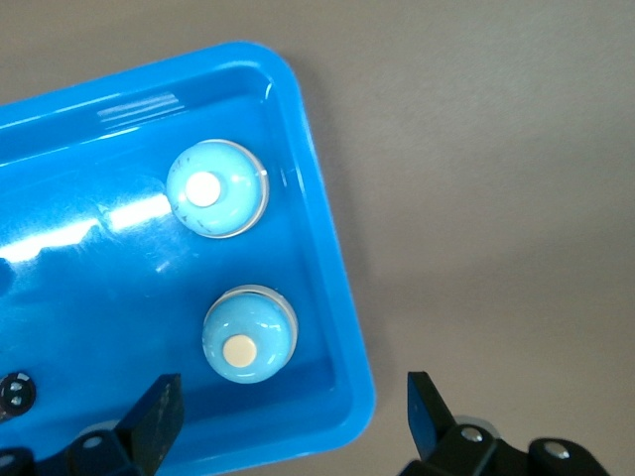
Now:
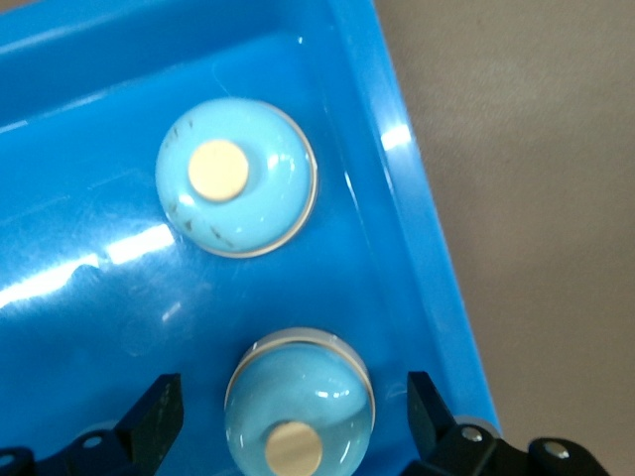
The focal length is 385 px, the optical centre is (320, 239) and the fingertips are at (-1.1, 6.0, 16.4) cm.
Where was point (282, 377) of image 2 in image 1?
[238, 311]
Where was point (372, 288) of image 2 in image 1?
[299, 262]
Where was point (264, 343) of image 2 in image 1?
[230, 292]
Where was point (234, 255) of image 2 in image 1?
[212, 236]
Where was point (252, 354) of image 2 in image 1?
[222, 298]
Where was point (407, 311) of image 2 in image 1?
[316, 279]
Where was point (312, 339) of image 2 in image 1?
[259, 291]
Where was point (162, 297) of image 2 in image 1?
[166, 260]
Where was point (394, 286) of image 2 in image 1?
[311, 262]
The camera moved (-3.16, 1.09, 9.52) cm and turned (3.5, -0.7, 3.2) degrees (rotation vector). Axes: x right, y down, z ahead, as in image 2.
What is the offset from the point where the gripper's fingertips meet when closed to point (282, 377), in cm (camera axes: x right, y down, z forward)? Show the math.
Match in image 1: (238, 311)
Lens distortion: small
With the camera's turn undone = (238, 311) rotated by (-3.5, 0.7, -3.2) degrees = (247, 340)
Disparity in y = 340 - 377 = -37 px
Pixels from centre = 340 - 239 = 101 px
Depth = (focal length * move down - pixels from centre * move ahead) / disparity = (385 * 1.09 - 101 * 9.52) / (-37) = (419.65 - 961.52) / (-37) = -541.87 / (-37) = 14.6 cm
Right of the camera = (x - centre x) * depth / focal length = (282 - 320) * 14.6 / 385 = -1.4 cm
Down from the camera = (y - centre y) * depth / focal length = (377 - 239) * 14.6 / 385 = 5.2 cm
Offset = (right, down, depth) - fingertips = (-1.4, 5.2, 14.6) - (-1.1, 6.0, 16.4) = (-0.3, -0.8, -1.8) cm
Between the fingers? yes
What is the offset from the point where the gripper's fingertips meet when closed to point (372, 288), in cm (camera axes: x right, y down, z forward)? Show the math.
Match in image 1: (299, 262)
Lens distortion: small
With the camera's turn undone = (299, 262) rotated by (-3.5, 0.7, -3.2) degrees = (306, 287)
Disparity in x = 306 - 372 = -66 px
Pixels from centre = 306 - 320 = -14 px
Depth = (focal length * move right - pixels from centre * move ahead) / disparity = (385 * (-3.16) - (-14) * 9.52) / (-66) = (-1216.6 - (-133.28)) / (-66) = -1083.32 / (-66) = 16.4 cm
Right of the camera = (x - centre x) * depth / focal length = (372 - 320) * 16.4 / 385 = 2.2 cm
Down from the camera = (y - centre y) * depth / focal length = (288 - 239) * 16.4 / 385 = 2.1 cm
Offset = (right, down, depth) - fingertips = (2.2, 2.1, 16.4) - (-1.1, 6.0, 16.4) = (3.3, -3.9, 0.0) cm
Between the fingers? no
